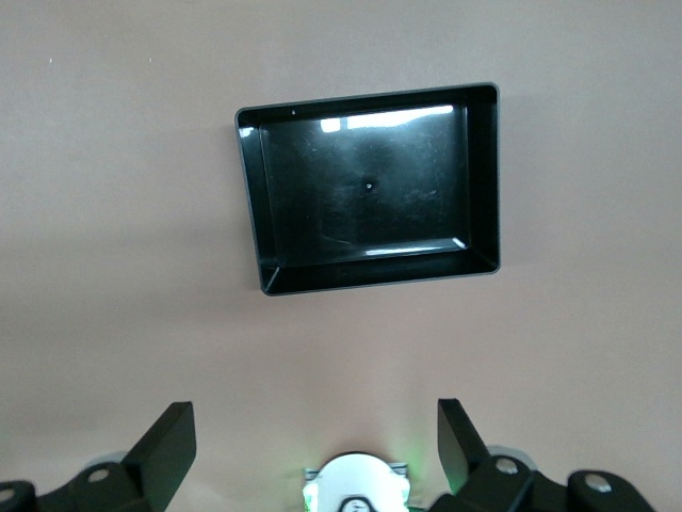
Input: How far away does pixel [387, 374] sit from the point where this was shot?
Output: About 69.2 centimeters.
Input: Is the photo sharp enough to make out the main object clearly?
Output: Yes, it's fairly sharp.
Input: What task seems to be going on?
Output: It's not clear, but my open gripper is facing an empty black tray, perhaps to pick it up or put something in it.
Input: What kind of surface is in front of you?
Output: It's a plain, smooth, light beige or pinkish-grey surface.
